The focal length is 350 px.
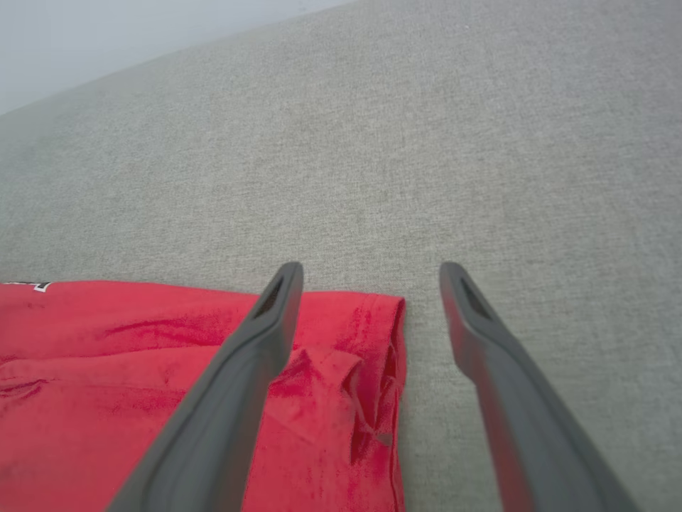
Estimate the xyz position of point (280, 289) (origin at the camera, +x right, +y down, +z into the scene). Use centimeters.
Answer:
(-1.6, 0.9, 9.6)

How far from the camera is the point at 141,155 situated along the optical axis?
31.0cm

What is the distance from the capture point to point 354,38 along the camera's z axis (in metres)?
0.313

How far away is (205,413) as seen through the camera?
6.5 cm

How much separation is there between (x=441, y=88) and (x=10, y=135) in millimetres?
533

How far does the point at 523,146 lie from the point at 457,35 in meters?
0.132

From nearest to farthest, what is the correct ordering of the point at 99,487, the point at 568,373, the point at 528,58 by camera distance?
the point at 568,373, the point at 99,487, the point at 528,58

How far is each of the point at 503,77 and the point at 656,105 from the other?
9.5cm

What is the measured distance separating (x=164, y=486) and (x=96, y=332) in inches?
8.24

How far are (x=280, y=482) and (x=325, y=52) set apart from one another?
0.325m

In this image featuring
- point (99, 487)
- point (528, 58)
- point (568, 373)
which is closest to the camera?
point (568, 373)

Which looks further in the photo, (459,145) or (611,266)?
(459,145)

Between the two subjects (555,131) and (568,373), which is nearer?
(568,373)

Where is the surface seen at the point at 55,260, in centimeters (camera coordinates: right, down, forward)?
(-21.9, 0.4, 27.8)

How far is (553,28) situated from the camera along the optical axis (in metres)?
0.244

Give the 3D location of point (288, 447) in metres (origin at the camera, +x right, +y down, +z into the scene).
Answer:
(-0.026, 0.093, 0.171)

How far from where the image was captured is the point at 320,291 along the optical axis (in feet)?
0.632

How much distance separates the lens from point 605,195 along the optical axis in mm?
174

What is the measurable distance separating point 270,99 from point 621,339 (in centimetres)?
29.2

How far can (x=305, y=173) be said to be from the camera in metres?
0.239

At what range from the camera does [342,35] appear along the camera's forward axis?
321 millimetres

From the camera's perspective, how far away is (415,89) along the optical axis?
25.0 centimetres

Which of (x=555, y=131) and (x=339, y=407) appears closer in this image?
(x=339, y=407)
